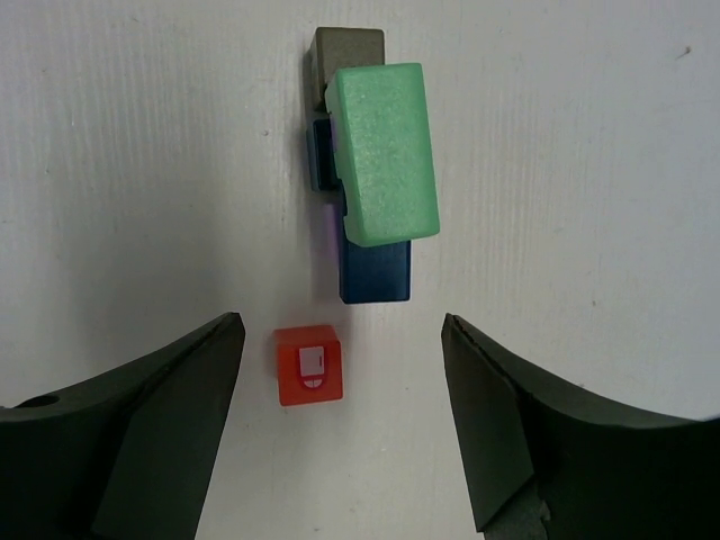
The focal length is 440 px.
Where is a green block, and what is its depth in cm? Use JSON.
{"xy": [376, 101], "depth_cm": 14.5}
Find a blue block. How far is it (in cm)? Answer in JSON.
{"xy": [323, 179], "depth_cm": 19.1}
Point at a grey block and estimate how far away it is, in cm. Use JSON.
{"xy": [339, 47], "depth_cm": 18.2}
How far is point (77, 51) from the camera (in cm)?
18.7
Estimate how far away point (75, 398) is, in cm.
7.8
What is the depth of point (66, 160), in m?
0.193
